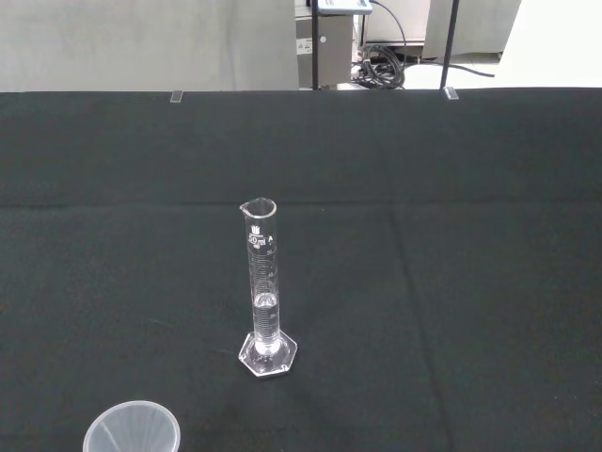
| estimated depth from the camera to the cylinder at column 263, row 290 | 53.1 centimeters |
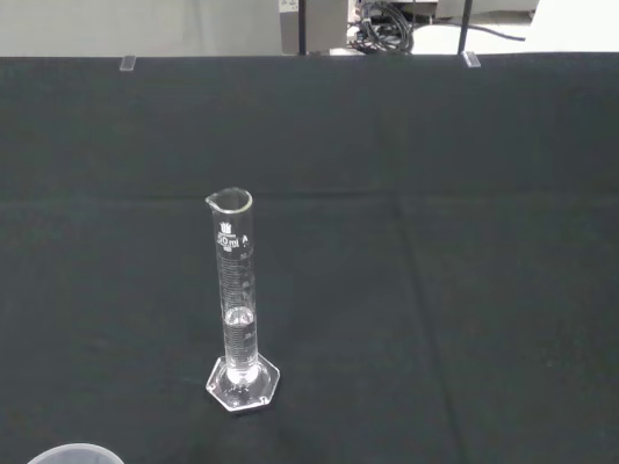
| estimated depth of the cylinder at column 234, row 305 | 52.0 centimeters |
